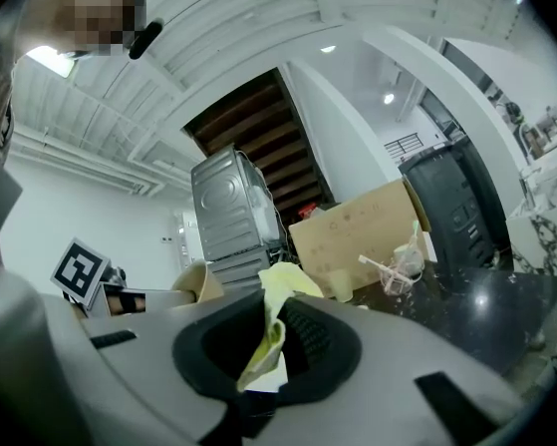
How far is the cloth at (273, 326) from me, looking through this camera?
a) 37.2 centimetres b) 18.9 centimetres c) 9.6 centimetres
c
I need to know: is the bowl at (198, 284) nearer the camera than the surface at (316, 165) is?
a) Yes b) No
a
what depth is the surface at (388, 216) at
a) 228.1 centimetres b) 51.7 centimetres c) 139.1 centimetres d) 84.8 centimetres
b
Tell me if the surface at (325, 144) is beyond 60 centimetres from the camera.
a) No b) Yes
b
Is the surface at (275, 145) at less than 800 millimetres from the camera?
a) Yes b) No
b
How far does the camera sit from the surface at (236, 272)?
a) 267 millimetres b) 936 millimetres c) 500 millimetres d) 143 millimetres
b
